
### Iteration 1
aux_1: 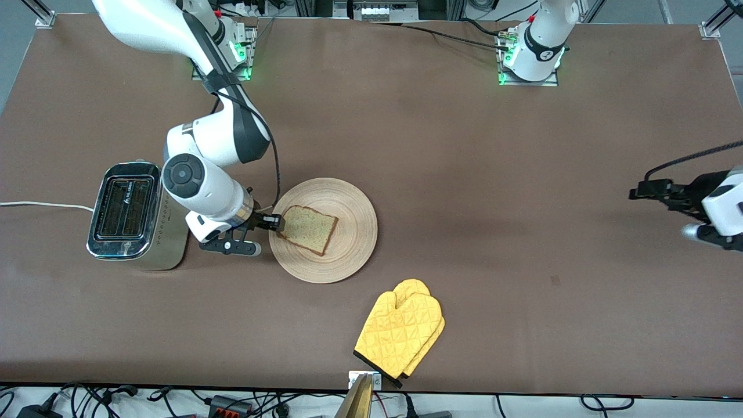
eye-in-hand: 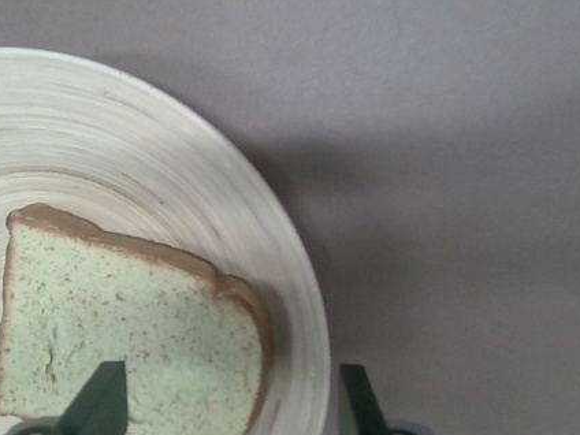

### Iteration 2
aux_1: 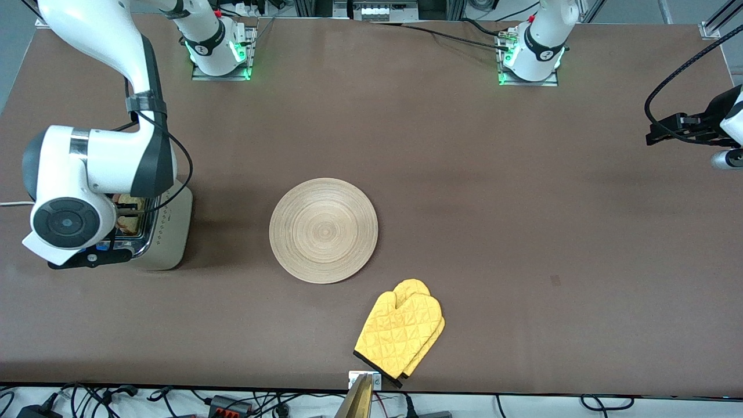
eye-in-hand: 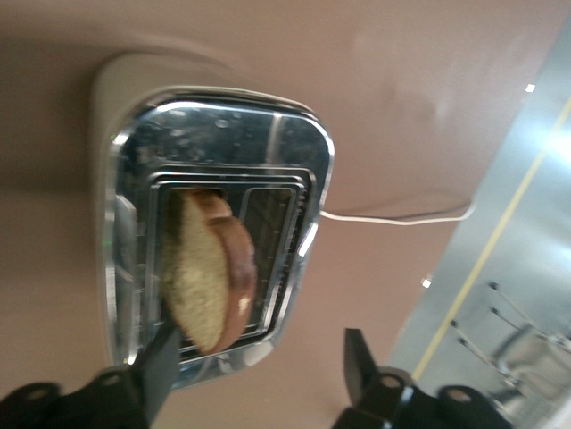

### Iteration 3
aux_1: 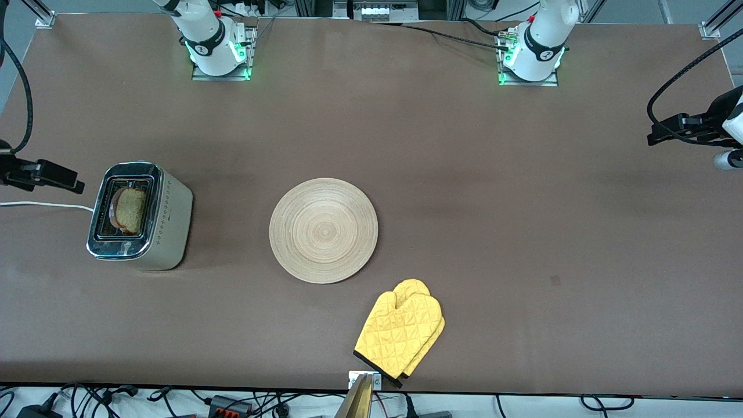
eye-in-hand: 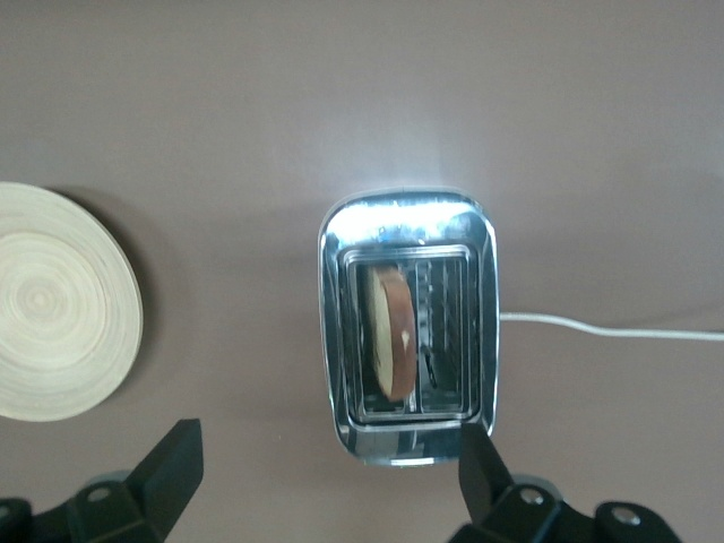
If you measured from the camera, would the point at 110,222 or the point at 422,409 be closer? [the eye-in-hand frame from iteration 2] The point at 422,409.
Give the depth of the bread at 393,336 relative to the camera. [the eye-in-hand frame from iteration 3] Around 32.8 centimeters.
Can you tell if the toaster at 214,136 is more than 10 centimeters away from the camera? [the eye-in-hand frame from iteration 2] Yes.
